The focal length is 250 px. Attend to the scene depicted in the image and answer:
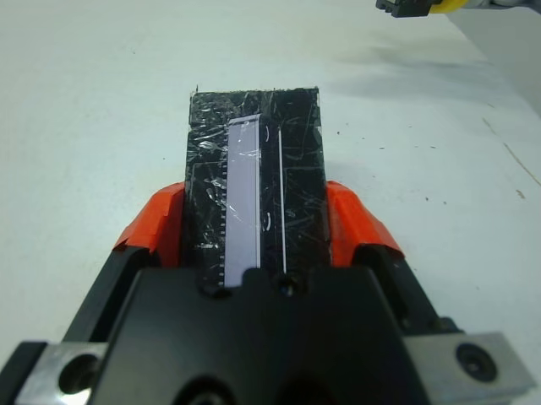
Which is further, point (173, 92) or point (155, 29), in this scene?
point (155, 29)

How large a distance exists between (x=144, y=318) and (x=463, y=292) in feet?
0.44

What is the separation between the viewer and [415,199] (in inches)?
5.69

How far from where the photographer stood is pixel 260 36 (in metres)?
0.28

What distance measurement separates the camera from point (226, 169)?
113 millimetres

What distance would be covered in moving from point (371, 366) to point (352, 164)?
5.53 inches

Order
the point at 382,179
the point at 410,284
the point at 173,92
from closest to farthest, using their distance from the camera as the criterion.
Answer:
the point at 410,284 → the point at 382,179 → the point at 173,92

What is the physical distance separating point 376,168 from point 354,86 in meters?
0.10

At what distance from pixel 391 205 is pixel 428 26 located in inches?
11.41

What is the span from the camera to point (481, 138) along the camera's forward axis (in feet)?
0.57

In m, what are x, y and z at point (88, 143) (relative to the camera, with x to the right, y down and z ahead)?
(-0.120, -0.050, 0.183)

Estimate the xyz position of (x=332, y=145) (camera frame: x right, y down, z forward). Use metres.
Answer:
(0.053, -0.046, 0.173)

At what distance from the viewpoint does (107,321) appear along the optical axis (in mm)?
61

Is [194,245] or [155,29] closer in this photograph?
[194,245]

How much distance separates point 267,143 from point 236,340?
0.09 meters

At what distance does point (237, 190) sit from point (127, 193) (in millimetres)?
83

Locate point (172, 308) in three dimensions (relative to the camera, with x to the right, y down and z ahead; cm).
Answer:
(-1.6, 1.9, 5.1)

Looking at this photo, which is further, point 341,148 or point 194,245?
point 341,148

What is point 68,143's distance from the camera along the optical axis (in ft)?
0.60

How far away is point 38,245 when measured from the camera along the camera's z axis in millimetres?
134

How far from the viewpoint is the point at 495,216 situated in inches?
5.36

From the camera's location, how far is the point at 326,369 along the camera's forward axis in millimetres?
42

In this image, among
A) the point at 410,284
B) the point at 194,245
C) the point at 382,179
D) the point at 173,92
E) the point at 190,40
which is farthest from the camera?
the point at 190,40
